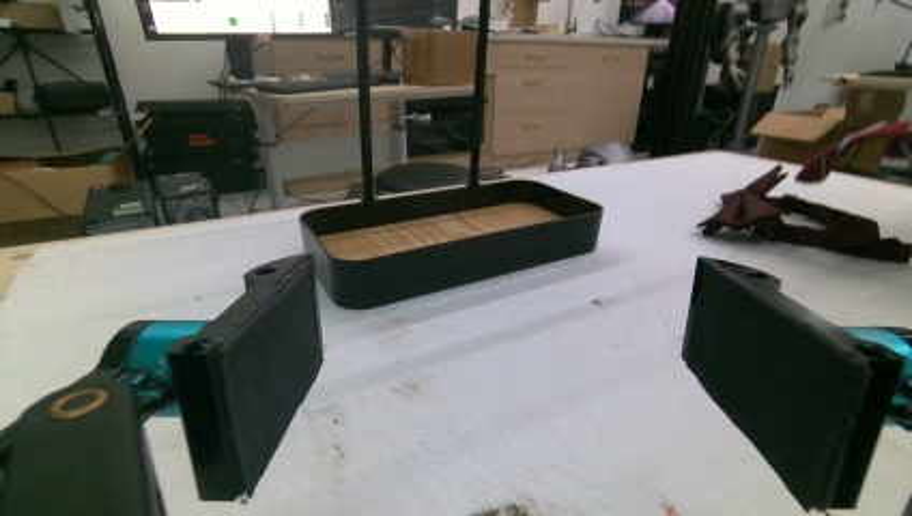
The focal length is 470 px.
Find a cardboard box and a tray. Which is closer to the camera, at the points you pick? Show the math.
Cardboard box: at (437, 50), depth ≈ 158.3 cm
Tray: at (420, 263), depth ≈ 26.5 cm
Comparison: 26.5 < 158.3
Closer to the camera: tray
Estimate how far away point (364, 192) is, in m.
0.340
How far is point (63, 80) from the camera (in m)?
2.349
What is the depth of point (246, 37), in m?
1.486
